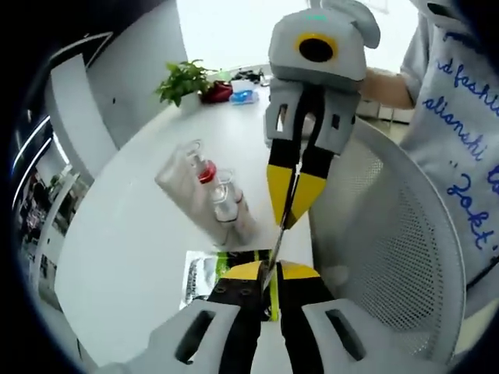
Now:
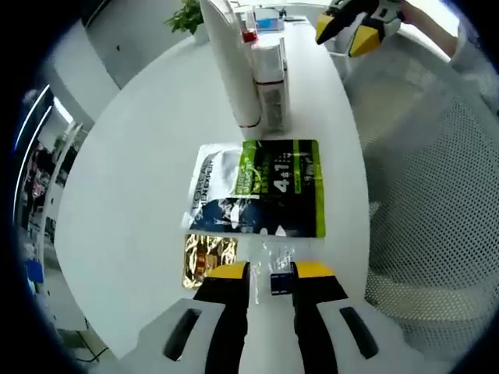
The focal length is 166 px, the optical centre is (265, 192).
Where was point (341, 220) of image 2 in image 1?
hidden
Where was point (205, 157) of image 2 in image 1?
[191, 261]
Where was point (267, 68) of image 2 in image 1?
[223, 212]
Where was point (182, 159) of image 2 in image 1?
[174, 259]
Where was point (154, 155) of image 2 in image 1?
[151, 249]
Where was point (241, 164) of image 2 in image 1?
[217, 270]
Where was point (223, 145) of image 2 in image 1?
[203, 253]
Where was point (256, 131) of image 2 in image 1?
[226, 246]
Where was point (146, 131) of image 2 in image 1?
[141, 222]
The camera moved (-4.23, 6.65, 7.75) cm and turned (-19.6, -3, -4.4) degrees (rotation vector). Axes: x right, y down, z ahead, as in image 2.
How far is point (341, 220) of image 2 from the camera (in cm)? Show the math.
Match in image 1: hidden, so can't triangulate
Depth ≈ 15.6 cm
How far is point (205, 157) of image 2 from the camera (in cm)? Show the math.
Match in image 1: (191, 261)
Lens distortion: too large to triangulate
Depth ≈ 20.9 cm
